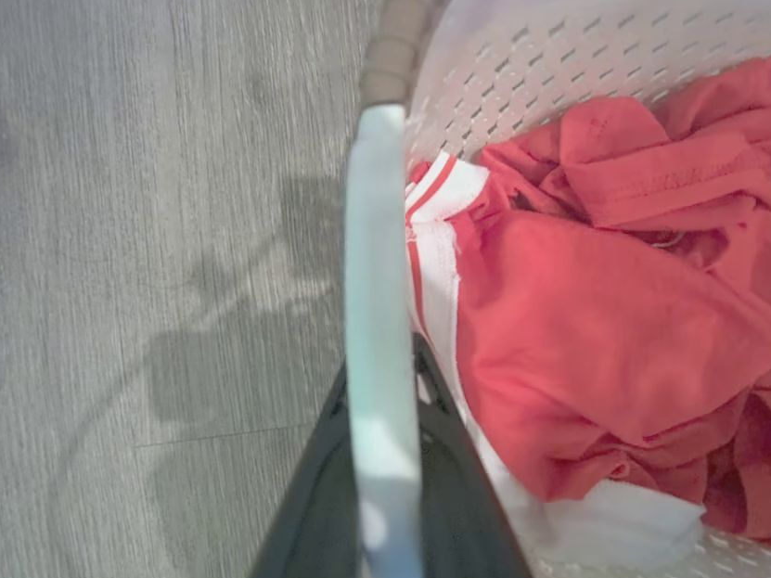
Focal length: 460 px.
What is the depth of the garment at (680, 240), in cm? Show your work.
True size: about 17.3 cm
Edge pixels: (634, 483), (711, 77)
Apparent size = sqrt((711 - 634)^2 + (483 - 77)^2) = 413 px
Distance from the camera = focal length * true size / apparent size = 460 * 17.3 / 413 = 19.3 cm
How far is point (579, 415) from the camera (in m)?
0.19
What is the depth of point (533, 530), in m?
0.20
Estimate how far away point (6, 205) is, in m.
0.23
